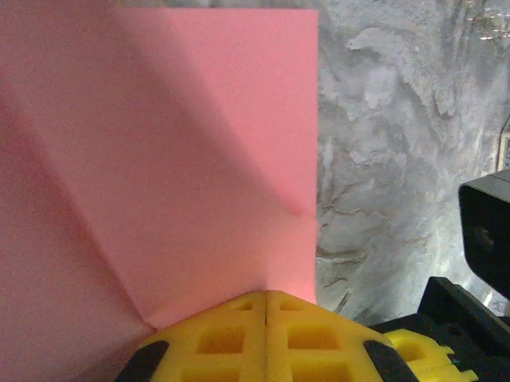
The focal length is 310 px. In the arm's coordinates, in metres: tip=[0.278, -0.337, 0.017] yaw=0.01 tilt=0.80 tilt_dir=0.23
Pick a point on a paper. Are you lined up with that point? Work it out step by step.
Paper: pixel (199, 143)
Where the gripper would land if it went straight down: (260, 306)
Offset right in the picture ≈ -0.019 m
Offset up in the picture ≈ 0.051 m
Picture right, in the arm's axes = (cos(yaw), sin(yaw)) = (cos(0.01), sin(0.01)) = (1.000, 0.010)
Picture up, in the arm's axes = (-sin(yaw), cos(yaw)) = (-0.010, 1.000)
Move = offset right × picture right + offset up × picture up = -0.019 × (1.000, 0.010) + 0.051 × (-0.010, 1.000) = (-0.020, 0.051) m
Target = tip + move = (0.278, -0.337) + (-0.020, 0.051) = (0.258, -0.286) m
Length of the move = √((-0.020)² + 0.051²) = 0.055 m
Lined up (within 0.02 m)? 0.055 ≥ 0.02, so no
